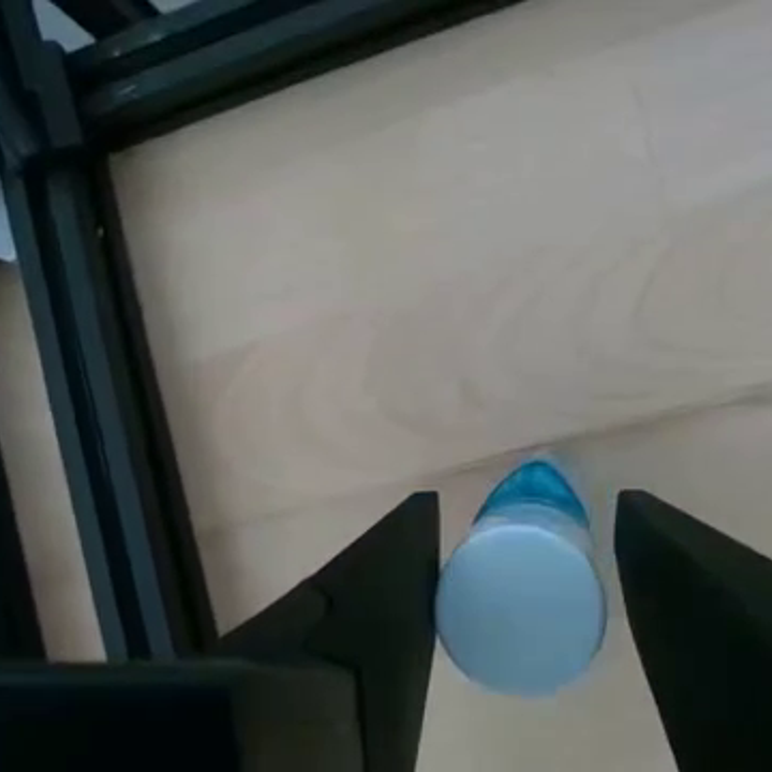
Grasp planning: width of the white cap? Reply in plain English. From the image, the width of the white cap is estimated at 22 mm.
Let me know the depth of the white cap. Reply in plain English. The distance from the camera to the white cap is 89 mm.
